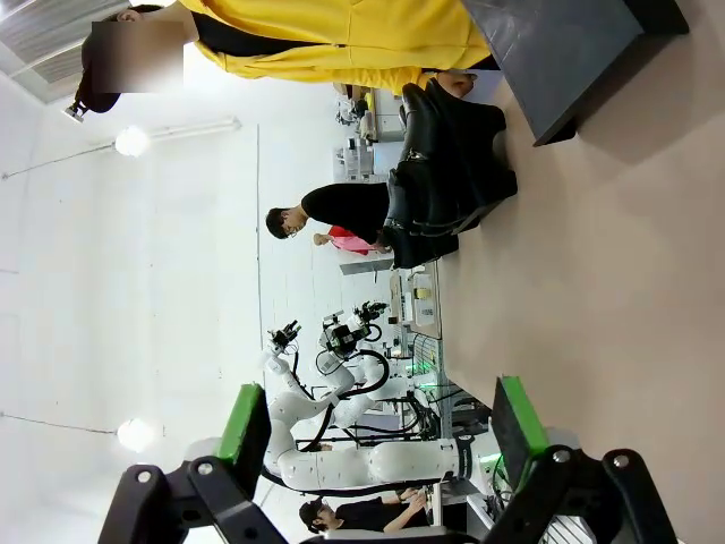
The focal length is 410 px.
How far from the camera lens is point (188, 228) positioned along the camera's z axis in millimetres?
4793

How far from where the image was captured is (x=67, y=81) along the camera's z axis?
3734mm

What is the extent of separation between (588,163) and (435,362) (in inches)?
79.40

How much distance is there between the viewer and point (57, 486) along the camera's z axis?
392.6 centimetres

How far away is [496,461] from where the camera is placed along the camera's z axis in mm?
1008

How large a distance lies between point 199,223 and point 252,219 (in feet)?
2.189

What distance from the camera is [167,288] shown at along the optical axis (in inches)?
183.60

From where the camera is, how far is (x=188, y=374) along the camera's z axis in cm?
464.3

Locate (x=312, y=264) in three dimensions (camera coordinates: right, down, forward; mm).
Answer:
(-667, -199, 5301)

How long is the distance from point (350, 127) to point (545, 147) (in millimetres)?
4913

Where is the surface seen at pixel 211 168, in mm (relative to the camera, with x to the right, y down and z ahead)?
(-1928, -1413, 4846)

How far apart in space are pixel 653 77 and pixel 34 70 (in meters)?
5.697

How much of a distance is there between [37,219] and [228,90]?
3.051m

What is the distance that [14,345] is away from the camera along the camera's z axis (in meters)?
3.850

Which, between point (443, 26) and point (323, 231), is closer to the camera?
point (443, 26)

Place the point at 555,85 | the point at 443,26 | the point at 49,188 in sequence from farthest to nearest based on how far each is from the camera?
the point at 49,188 → the point at 443,26 → the point at 555,85

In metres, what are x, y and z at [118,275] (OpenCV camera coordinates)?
(-3.039, -0.050, 4.487)

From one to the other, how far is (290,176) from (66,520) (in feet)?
17.738

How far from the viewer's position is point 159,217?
4.683 metres

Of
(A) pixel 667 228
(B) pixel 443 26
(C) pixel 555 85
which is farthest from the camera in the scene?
(B) pixel 443 26

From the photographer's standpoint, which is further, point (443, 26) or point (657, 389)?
point (443, 26)

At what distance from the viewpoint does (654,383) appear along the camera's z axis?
304mm

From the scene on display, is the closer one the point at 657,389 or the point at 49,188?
the point at 657,389
